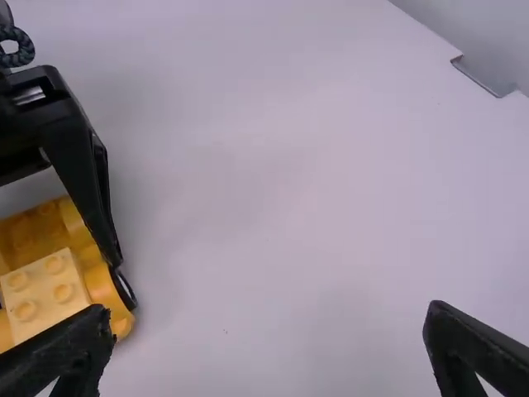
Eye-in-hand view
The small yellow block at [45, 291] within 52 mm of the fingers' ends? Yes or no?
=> no
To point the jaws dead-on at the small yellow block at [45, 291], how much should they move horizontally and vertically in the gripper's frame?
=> left 104 mm; down 31 mm
